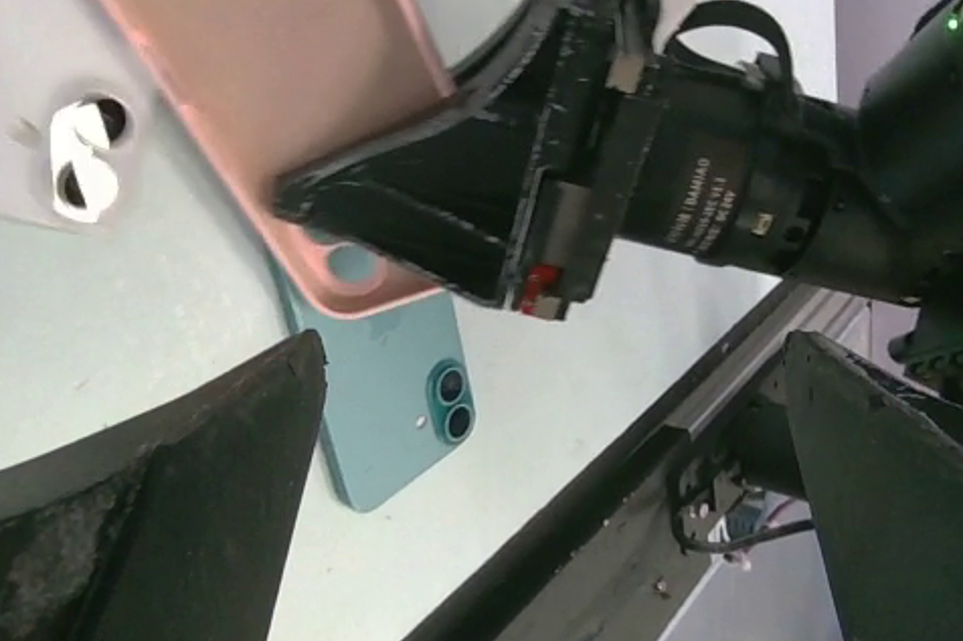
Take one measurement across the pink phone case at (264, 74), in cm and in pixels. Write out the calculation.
True size ~ 7.5 cm
Edge pixels: (179, 113), (415, 6)
Size in the image = sqrt((415 - 179)**2 + (113 - 6)**2) = 259 px
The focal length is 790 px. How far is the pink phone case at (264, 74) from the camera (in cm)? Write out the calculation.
Distance from the camera = focal length * true size / size in the image = 790 * 7.5 / 259 = 22.9 cm
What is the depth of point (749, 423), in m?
0.56
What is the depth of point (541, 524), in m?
0.41
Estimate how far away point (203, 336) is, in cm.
25.1
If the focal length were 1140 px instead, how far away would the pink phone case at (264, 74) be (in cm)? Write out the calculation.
Distance from the camera = focal length * true size / size in the image = 1140 * 7.5 / 259 = 33.0 cm
